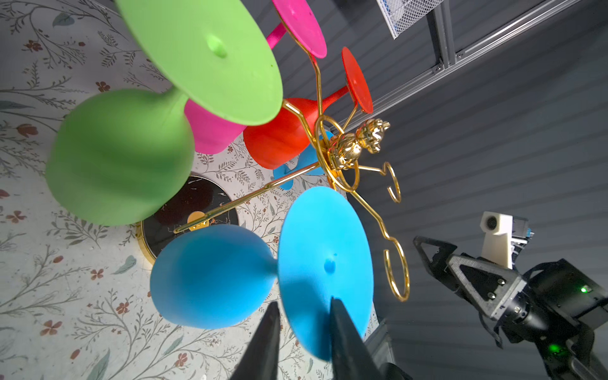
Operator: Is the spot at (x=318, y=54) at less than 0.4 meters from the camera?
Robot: yes
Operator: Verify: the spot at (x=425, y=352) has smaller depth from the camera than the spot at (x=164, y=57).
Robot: no
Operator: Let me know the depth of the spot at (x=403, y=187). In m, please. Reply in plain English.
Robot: The z-distance from the camera to the spot at (x=403, y=187) is 0.772 meters.
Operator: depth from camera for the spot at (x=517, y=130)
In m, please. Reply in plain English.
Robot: Measured from the camera, the spot at (x=517, y=130) is 0.597 meters away.
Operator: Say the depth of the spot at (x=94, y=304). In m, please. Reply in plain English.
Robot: The scene depth at the spot at (x=94, y=304) is 0.249 meters.
